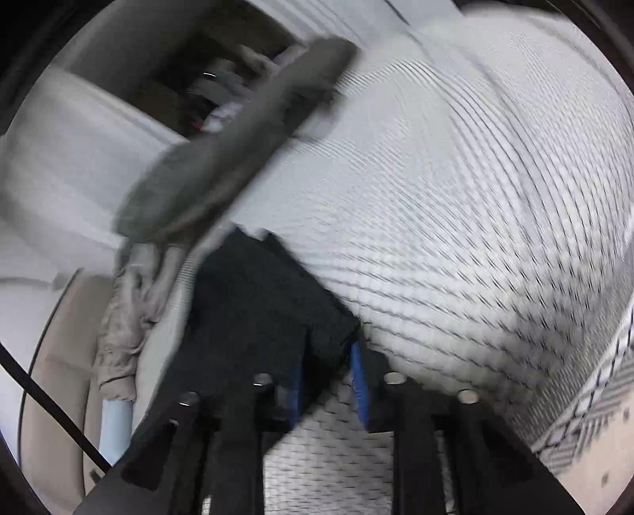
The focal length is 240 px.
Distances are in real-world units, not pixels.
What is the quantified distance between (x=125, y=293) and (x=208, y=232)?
475 mm

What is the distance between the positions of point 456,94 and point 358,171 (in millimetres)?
150

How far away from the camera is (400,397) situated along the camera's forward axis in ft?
0.228

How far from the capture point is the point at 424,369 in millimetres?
130

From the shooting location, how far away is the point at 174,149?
2.337ft

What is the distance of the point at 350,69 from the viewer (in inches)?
18.34

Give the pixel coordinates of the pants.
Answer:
(262,309)

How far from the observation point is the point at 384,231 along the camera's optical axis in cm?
19.4

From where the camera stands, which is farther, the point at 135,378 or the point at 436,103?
the point at 135,378

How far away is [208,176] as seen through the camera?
18.32 inches

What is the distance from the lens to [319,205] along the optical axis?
0.277 meters

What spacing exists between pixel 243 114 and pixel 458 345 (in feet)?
1.838

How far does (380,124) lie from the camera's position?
26.3cm

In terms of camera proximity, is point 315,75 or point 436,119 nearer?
point 436,119

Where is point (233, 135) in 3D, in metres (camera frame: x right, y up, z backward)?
(-0.192, 0.285, -0.427)

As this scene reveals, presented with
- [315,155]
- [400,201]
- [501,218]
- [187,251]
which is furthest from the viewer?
[187,251]

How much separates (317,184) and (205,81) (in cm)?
400.7

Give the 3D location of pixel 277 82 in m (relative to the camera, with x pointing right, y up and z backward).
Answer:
(-0.105, 0.420, -0.414)
